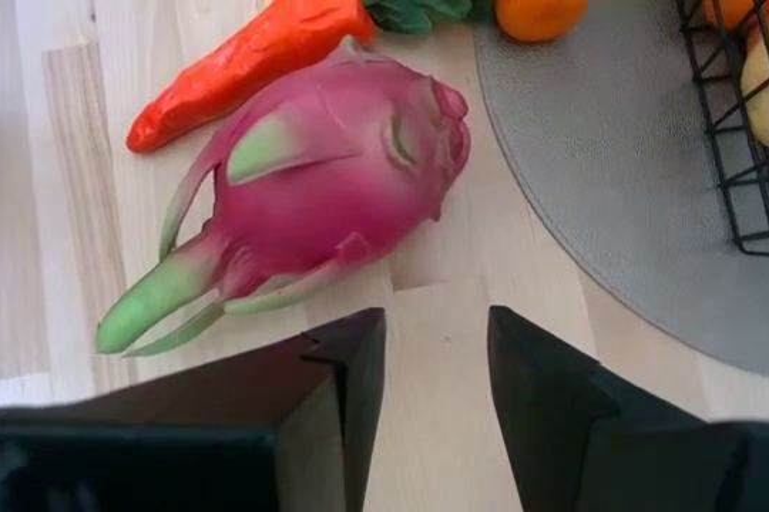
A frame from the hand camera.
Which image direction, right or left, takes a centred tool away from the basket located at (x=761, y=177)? left
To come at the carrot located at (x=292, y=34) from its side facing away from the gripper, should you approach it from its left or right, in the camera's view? left
